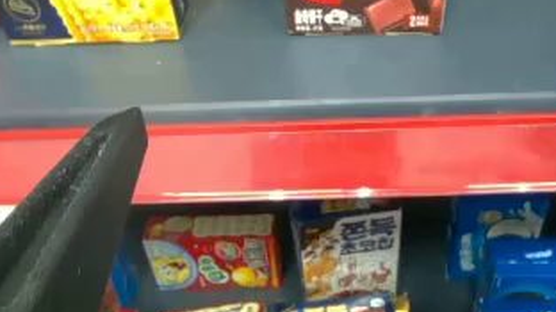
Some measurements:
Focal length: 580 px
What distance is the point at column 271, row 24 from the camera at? Approximately 359 millimeters.
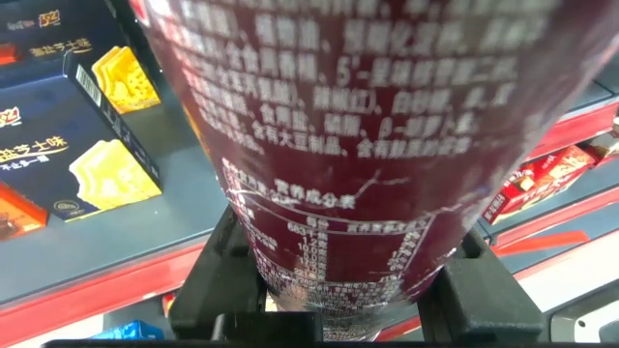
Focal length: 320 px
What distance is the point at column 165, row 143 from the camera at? Approximately 396 millimeters.
